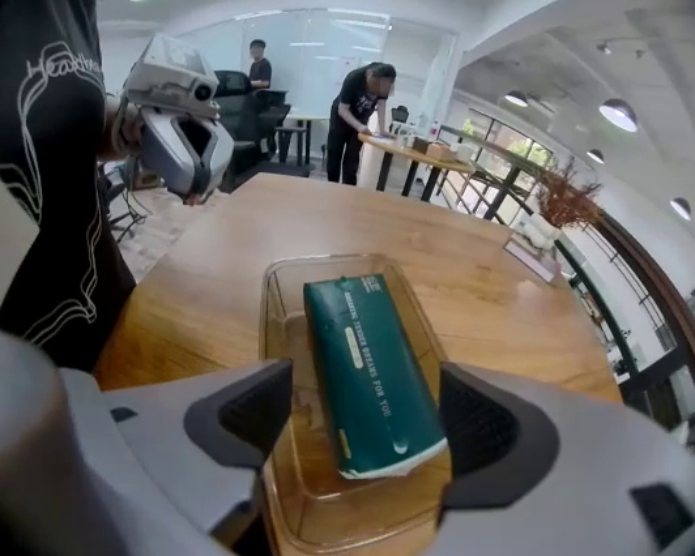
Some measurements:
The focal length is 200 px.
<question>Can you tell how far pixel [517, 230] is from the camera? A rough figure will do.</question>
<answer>0.52m</answer>
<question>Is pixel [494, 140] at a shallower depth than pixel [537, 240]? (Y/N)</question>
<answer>N</answer>
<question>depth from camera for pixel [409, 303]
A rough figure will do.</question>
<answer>0.18m</answer>
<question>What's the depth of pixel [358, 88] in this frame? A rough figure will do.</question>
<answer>1.17m</answer>
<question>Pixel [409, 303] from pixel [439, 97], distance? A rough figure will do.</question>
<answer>3.48m</answer>
